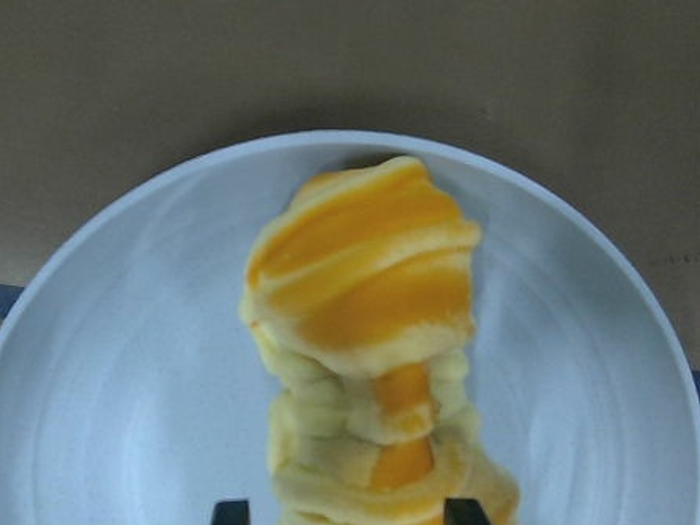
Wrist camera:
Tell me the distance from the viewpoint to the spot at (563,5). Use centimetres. 21.1
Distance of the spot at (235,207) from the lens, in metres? 0.191
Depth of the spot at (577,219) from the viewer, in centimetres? 19.3
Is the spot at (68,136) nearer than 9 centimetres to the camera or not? No.
